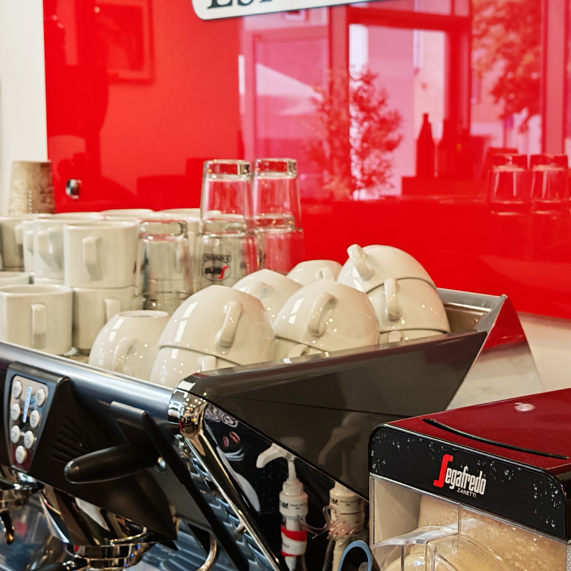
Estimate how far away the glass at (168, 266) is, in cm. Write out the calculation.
Endpoints: (165, 218), (169, 313)
True span ~ 10.9 cm
Apparent span = sqrt((169 - 165)**2 + (313 - 218)**2) = 95 px
Focal length ~ 1170 px
Distance from the camera = focal length * true span / apparent span = 1170 * 10.9 / 95 = 134.2 cm
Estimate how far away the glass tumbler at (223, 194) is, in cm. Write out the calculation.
Endpoints: (224, 159), (224, 217)
True span ~ 7.1 cm
Apparent span = 217 - 159 = 58 px
Distance from the camera = focal length * true span / apparent span = 1170 * 7.1 / 58 = 143.2 cm
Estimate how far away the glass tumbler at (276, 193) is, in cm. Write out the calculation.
Endpoints: (274, 158), (274, 224)
True span ~ 8.2 cm
Apparent span = 224 - 158 = 66 px
Distance from the camera = focal length * true span / apparent span = 1170 * 8.2 / 66 = 145.4 cm
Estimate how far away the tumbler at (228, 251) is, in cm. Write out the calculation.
Endpoints: (229, 216), (229, 286)
True span ~ 8.3 cm
Apparent span = 286 - 216 = 70 px
Distance from the camera = focal length * true span / apparent span = 1170 * 8.3 / 70 = 138.7 cm
